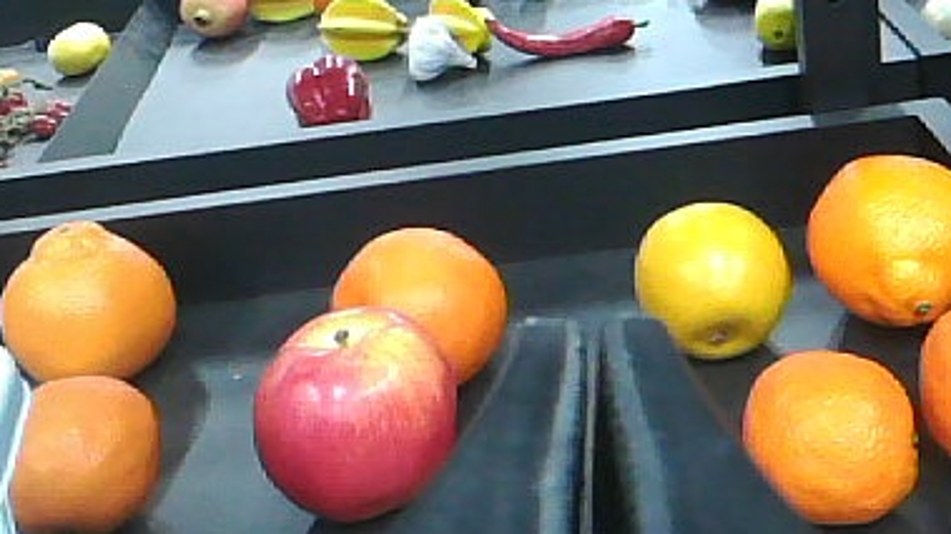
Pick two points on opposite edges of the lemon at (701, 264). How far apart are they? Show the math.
Physical size ≈ 8.4 cm
Edge pixels: (657, 220), (769, 332)
Size in the image = √((769 − 657)² + (332 − 220)²) = 158 px
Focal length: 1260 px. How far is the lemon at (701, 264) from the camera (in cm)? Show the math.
Distance from the camera = focal length × physical size ÷ size in the image = 1260 × 8.4 ÷ 158 = 67.0 cm
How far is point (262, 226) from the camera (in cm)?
82.3
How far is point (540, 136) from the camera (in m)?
0.918
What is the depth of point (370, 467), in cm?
56.4
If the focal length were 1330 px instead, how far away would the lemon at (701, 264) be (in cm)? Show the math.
Distance from the camera = focal length × physical size ÷ size in the image = 1330 × 8.4 ÷ 158 = 70.7 cm
